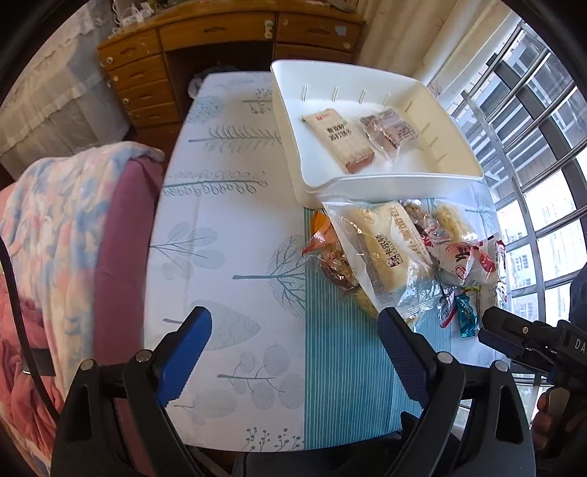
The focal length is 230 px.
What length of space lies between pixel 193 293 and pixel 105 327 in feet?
1.141

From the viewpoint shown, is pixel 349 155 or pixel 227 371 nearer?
pixel 227 371

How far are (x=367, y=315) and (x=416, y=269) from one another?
0.285ft

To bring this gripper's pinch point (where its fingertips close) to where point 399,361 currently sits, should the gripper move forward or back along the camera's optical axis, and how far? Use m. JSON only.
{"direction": "back", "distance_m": 0.049}

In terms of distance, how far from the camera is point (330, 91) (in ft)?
1.124

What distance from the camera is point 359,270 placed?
228 millimetres

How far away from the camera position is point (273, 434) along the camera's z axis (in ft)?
0.681

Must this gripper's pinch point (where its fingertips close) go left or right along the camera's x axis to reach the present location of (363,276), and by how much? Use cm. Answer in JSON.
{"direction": "right", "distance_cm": 7.3}

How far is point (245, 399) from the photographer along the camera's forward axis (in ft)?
0.718

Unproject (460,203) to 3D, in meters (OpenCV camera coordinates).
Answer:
(0.324, -0.088, 0.340)

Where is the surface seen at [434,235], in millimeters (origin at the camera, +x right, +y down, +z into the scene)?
(195, -19, 265)

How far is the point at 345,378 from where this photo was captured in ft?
0.781

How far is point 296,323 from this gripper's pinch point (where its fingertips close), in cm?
13.2

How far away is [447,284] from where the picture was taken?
25.1 cm

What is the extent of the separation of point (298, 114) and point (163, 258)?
31.3 cm

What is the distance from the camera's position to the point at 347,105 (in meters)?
0.368

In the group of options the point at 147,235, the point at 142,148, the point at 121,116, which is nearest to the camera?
the point at 142,148

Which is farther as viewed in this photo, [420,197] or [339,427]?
[420,197]

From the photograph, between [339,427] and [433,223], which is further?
[433,223]

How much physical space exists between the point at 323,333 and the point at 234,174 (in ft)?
0.788

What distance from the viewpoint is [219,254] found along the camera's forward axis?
26.4 centimetres

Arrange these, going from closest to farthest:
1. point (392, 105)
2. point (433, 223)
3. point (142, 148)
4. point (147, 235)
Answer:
point (433, 223) < point (392, 105) < point (142, 148) < point (147, 235)

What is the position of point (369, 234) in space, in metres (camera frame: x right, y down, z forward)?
(0.083, -0.015, 0.232)

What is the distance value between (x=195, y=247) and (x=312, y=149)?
8.74 inches

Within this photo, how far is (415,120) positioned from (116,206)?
0.702m

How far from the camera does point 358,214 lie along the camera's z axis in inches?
9.52

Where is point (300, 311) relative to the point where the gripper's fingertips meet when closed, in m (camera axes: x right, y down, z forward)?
(0.010, 0.038, 0.126)
